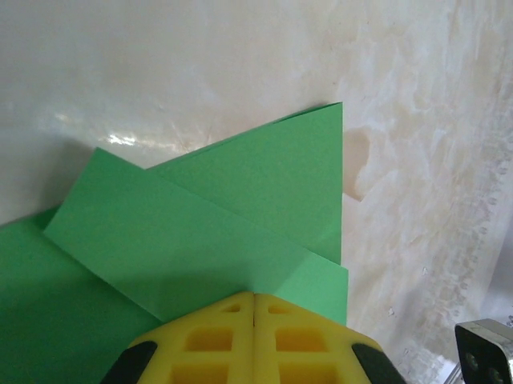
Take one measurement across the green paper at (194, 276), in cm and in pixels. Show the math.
Real size ~ 2.8 cm
Edges: (174, 318), (226, 210)
Apparent size = sqrt((226 - 174)**2 + (318 - 210)**2) = 120 px
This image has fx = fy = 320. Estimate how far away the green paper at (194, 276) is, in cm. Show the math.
Depth = focal length * real size / apparent size = 320 * 2.8 / 120 = 7.5 cm
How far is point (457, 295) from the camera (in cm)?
34.6
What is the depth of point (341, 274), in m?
0.122
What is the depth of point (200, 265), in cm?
7.5
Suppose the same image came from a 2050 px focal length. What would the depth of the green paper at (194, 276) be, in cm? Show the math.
Depth = focal length * real size / apparent size = 2050 * 2.8 / 120 = 47.8 cm
